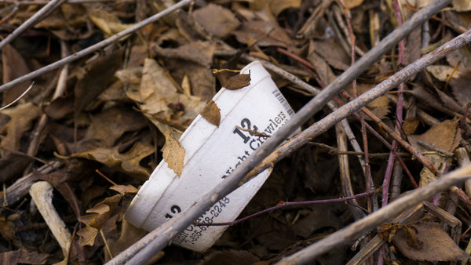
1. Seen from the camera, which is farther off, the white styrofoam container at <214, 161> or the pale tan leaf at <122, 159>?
the pale tan leaf
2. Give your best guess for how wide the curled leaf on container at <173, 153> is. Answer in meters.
0.011 meters
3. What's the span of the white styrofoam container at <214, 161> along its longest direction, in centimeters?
10.1 centimeters
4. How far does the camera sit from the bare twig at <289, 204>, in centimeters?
23.3 centimeters
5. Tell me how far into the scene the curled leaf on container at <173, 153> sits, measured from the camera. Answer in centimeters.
22.3 centimeters
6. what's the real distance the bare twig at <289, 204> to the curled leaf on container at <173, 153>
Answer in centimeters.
6.8 centimeters
